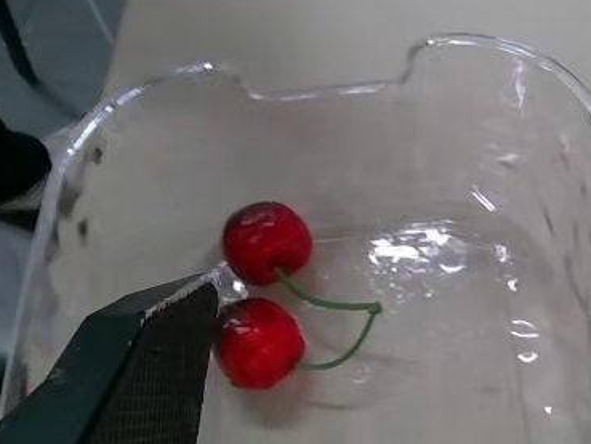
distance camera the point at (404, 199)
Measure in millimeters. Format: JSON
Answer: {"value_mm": 237}
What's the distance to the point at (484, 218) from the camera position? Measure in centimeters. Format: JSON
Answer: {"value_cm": 22.7}
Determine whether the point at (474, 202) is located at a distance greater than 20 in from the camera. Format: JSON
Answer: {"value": false}
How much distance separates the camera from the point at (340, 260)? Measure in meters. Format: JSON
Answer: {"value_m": 0.231}
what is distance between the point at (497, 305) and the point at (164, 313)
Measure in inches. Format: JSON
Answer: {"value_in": 6.2}
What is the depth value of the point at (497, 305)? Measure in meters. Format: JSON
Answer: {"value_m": 0.212}
